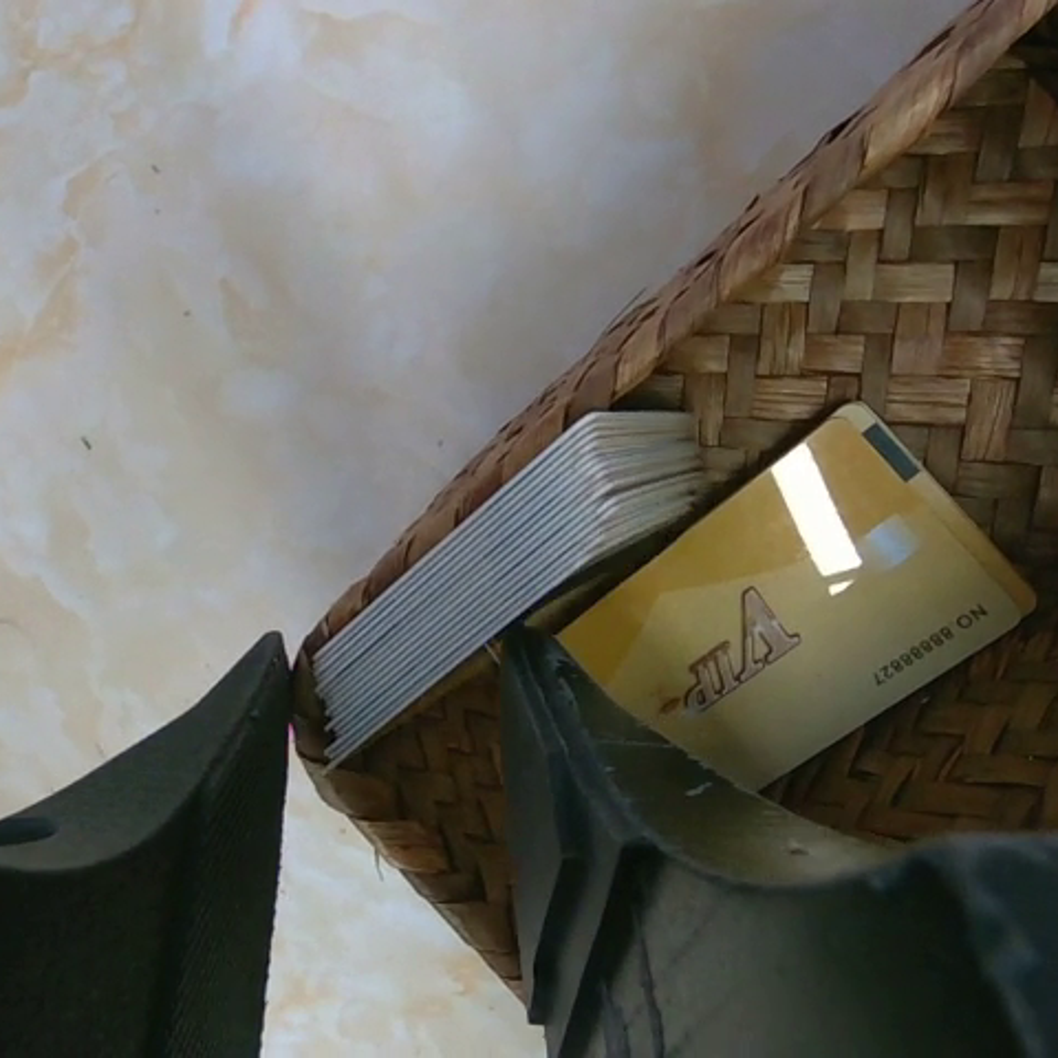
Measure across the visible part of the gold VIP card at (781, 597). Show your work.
True size ~ 5.1 cm
Opposite edges: (712, 511), (876, 716)
Size in pixels = sqrt((876 - 712)**2 + (716 - 511)**2) = 263 px
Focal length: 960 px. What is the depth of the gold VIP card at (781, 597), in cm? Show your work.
Depth = focal length * true size / size in pixels = 960 * 5.1 / 263 = 18.6 cm
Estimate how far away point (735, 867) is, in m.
0.07
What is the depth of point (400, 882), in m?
0.25
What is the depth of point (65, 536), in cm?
24.7
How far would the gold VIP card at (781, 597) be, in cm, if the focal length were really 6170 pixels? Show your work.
Depth = focal length * true size / size in pixels = 6170 * 5.1 / 263 = 119.6 cm
